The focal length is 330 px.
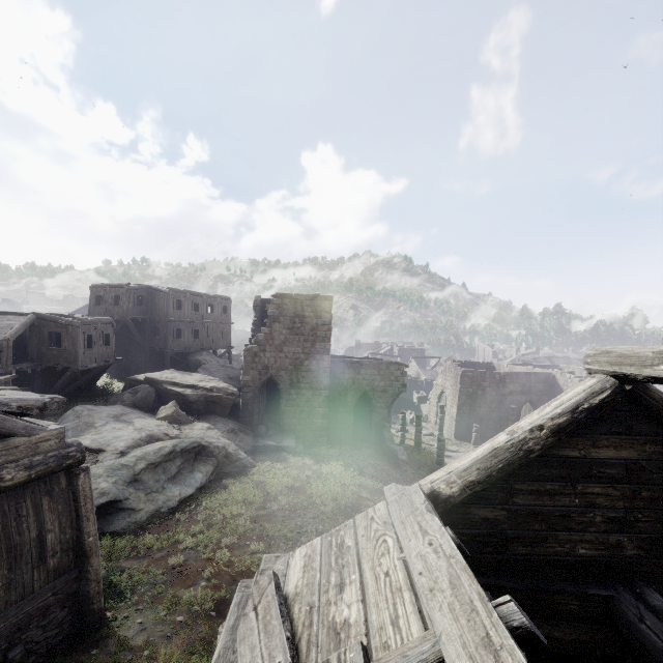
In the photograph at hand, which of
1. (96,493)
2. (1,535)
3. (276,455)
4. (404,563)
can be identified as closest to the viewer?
(404,563)

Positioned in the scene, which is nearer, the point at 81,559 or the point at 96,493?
the point at 81,559

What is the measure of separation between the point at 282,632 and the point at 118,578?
27.0 feet

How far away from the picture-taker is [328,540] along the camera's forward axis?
392cm

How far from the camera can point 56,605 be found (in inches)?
250

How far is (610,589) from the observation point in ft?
13.0

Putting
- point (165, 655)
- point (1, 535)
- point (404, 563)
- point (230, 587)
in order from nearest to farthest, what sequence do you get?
point (404, 563) < point (1, 535) < point (165, 655) < point (230, 587)

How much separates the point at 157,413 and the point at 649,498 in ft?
68.8

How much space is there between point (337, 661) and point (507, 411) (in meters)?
36.2

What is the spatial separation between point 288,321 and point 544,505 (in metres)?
20.0

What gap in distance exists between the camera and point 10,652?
18.5 feet

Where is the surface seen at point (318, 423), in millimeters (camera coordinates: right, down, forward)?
(-908, 6430, 23250)

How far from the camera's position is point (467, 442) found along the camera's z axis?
103 feet

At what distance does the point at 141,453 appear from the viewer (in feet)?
44.1

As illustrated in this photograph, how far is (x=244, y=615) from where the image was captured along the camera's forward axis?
314 centimetres

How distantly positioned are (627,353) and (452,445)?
29.2 m

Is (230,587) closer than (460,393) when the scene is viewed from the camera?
Yes

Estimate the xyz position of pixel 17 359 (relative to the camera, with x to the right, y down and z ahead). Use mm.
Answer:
(-18628, 1688, 19641)

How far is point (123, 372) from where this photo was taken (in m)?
31.4

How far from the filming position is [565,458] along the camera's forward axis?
4145 mm

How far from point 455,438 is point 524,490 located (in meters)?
31.0

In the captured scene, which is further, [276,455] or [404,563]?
[276,455]

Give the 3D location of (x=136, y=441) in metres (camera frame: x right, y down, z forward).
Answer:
(-8.51, 4.81, 14.45)
